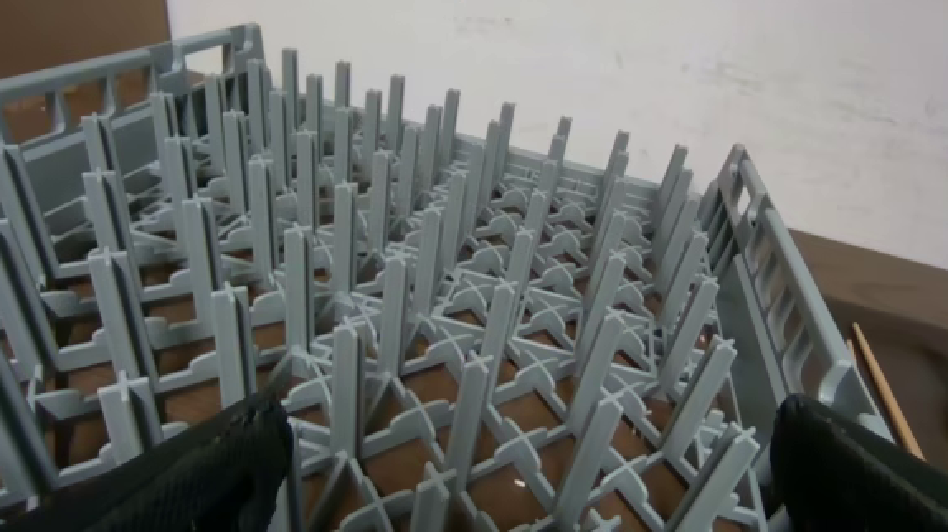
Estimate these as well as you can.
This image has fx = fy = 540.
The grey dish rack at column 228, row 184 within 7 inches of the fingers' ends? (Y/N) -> N
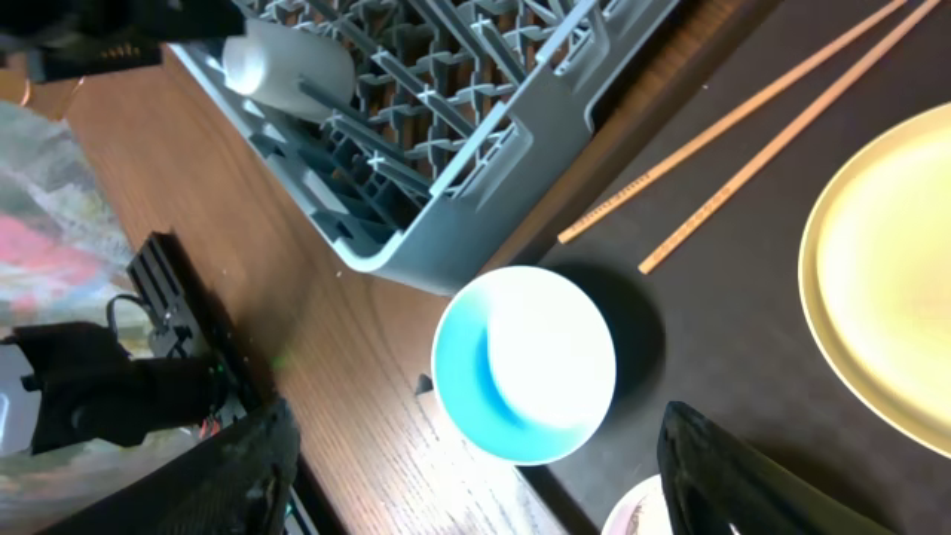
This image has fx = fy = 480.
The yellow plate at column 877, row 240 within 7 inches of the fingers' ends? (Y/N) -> N
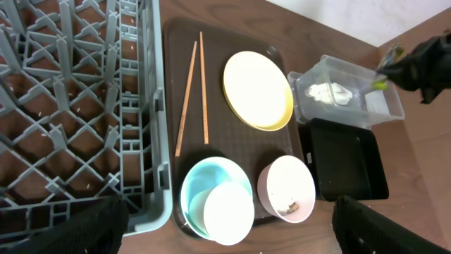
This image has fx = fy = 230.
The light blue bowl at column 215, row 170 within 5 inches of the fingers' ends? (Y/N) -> N
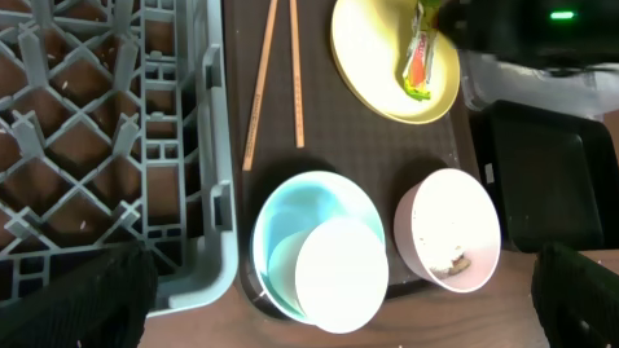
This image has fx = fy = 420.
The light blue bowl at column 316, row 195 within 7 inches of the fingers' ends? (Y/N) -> N
